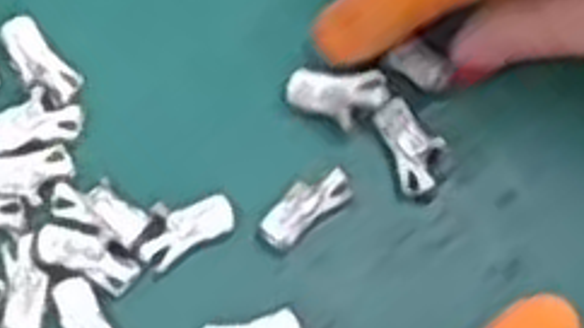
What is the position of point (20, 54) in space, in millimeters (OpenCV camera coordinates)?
(-62, -25, 345)

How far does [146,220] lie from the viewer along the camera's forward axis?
33.8 cm

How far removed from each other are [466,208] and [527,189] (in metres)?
0.015

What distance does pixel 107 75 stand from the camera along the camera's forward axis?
34.9 centimetres

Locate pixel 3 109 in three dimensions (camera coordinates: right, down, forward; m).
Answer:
(-0.066, -0.012, 0.342)

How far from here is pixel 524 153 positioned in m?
0.357

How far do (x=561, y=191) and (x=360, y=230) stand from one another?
48mm

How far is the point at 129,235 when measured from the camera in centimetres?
33.6

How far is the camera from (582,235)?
35.4 cm

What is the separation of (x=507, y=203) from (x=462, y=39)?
40 mm

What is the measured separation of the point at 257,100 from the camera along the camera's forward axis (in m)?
0.353

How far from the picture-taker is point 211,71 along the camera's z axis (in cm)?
35.4

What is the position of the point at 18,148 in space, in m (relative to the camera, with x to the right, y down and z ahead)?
(-0.062, -0.003, 0.339)

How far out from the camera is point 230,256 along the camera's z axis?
1.116ft

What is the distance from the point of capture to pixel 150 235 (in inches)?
13.25
